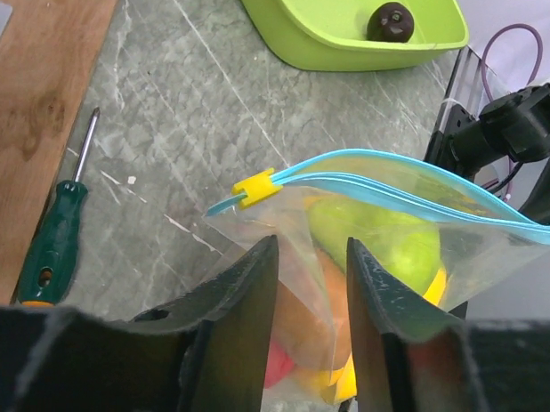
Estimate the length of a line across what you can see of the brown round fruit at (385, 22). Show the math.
True span ≈ 6.1 cm
Edge pixels: (368, 22), (413, 22)
Span in the image = 413 - 368 = 45 px
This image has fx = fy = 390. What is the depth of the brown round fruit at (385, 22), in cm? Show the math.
Distance from the camera = focal length × true span / span in the image = 390 × 6.1 / 45 = 52.9 cm
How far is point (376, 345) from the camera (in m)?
0.066
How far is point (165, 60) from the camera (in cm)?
36.4
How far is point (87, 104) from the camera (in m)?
0.309
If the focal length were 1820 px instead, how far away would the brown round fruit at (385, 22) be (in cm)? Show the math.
Distance from the camera = focal length × true span / span in the image = 1820 × 6.1 / 45 = 246.7 cm
